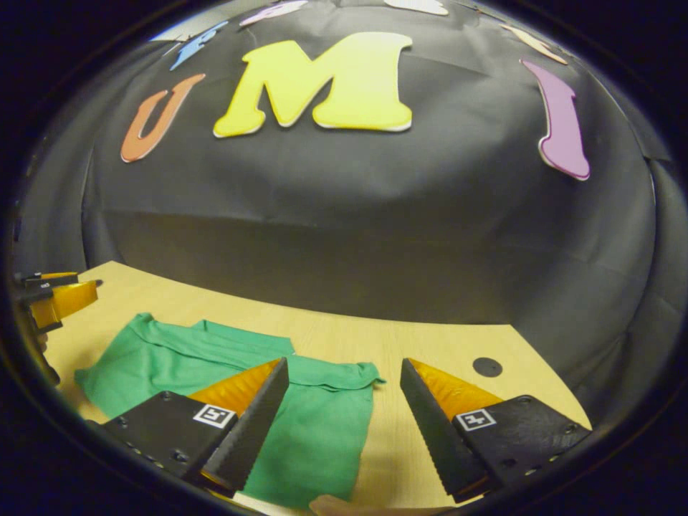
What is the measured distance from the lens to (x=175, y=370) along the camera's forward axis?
7.62 inches

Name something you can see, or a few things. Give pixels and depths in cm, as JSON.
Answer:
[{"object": "shirt", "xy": [318, 430], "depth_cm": 15.9}]

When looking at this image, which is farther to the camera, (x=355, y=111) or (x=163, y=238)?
(x=163, y=238)

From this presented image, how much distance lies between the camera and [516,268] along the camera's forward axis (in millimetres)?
313

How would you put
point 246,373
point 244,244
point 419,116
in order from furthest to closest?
point 244,244
point 419,116
point 246,373

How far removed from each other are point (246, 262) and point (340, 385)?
264mm

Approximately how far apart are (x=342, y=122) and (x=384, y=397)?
1.375 ft

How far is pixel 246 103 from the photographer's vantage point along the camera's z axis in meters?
0.292

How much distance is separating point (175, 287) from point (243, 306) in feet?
0.626

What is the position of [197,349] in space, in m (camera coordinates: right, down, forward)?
(-0.198, 0.137, 0.239)

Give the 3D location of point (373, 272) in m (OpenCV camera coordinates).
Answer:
(0.046, 0.026, 0.350)

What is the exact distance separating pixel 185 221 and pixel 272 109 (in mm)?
273

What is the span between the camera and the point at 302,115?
0.946 ft

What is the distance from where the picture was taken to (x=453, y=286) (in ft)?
1.133

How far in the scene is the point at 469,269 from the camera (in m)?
0.329

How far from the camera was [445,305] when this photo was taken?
0.366 m

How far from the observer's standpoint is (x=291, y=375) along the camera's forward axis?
9.25 inches

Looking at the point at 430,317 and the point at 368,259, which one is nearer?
the point at 368,259
